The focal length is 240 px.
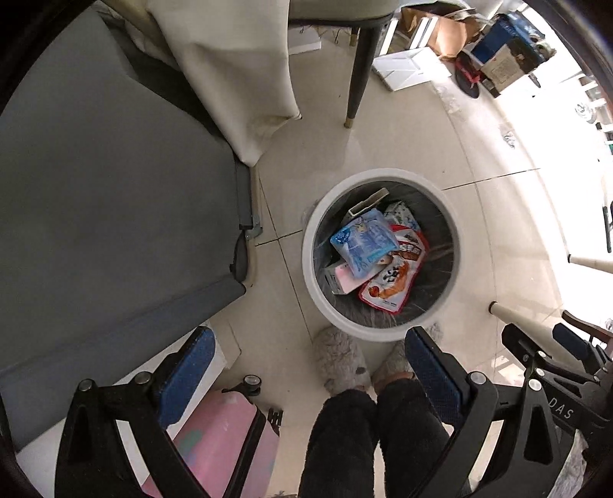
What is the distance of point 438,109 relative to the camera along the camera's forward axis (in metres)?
0.514

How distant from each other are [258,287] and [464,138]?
73.8cm

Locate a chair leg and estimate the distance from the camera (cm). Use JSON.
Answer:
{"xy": [358, 88], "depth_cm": 34.8}

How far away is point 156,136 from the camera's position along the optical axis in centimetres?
20.9

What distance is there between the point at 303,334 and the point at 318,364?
9.1 centimetres

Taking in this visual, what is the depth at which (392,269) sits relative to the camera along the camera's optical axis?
1.272 ft

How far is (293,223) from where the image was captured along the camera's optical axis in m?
0.571

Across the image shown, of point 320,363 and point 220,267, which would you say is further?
point 320,363

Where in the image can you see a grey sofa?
[95, 191]

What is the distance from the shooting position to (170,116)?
0.224 meters

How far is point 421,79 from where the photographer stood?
48.5cm

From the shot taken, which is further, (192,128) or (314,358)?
(314,358)

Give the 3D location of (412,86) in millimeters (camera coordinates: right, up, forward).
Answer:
(300, 502, 497)

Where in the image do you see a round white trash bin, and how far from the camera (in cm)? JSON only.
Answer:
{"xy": [456, 249], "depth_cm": 31.1}

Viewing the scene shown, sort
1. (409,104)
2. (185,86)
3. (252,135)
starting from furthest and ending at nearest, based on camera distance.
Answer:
(409,104)
(252,135)
(185,86)

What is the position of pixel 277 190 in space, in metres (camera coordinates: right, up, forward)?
(-0.077, 0.171, 0.563)

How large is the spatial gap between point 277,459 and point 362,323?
2.573 feet

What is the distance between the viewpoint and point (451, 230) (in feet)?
1.017

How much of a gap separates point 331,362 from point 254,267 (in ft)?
0.994

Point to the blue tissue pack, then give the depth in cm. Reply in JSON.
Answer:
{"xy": [364, 241], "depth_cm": 34.2}

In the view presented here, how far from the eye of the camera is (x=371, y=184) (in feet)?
1.040

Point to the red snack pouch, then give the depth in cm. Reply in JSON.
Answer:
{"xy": [394, 279], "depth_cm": 39.3}

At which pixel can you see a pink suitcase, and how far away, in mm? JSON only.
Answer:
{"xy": [214, 440], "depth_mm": 351}
